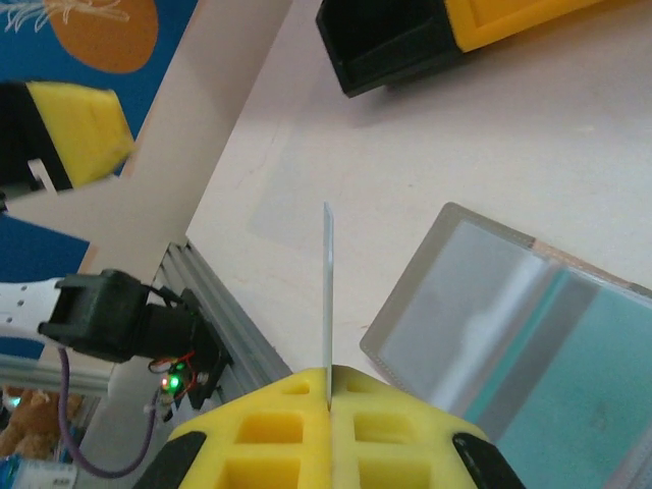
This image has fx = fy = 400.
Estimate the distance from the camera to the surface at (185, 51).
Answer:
Around 693 mm.
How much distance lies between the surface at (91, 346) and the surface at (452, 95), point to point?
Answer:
Roughly 394 mm in a straight line.
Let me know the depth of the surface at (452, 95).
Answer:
It's about 280 mm away.
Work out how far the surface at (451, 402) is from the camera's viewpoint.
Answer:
Somewhere near 192 mm.
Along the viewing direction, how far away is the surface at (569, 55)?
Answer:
216 mm or so.
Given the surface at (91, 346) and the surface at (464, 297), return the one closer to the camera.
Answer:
The surface at (464, 297) sits closer.
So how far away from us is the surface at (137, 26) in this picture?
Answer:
The surface at (137, 26) sits about 648 mm away.
